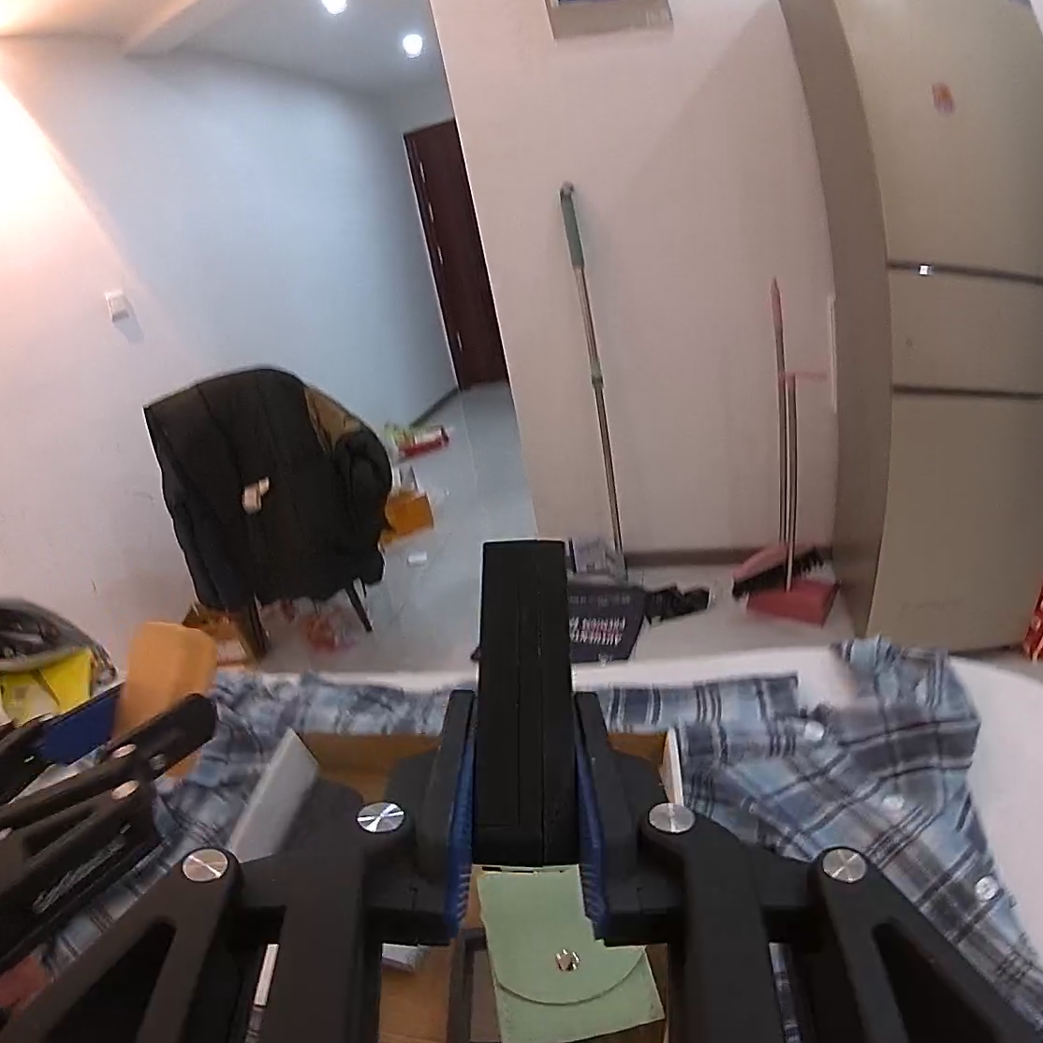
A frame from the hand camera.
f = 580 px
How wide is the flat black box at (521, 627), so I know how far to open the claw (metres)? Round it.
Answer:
0.02 metres.
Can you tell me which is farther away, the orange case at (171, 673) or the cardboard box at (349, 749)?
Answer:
The cardboard box.
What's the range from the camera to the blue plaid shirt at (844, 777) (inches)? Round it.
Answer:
11 inches.
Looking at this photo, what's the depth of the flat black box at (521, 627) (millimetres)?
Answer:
117 millimetres.
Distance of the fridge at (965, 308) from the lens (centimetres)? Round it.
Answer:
78 centimetres.
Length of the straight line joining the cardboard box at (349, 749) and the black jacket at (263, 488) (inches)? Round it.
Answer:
48 inches.
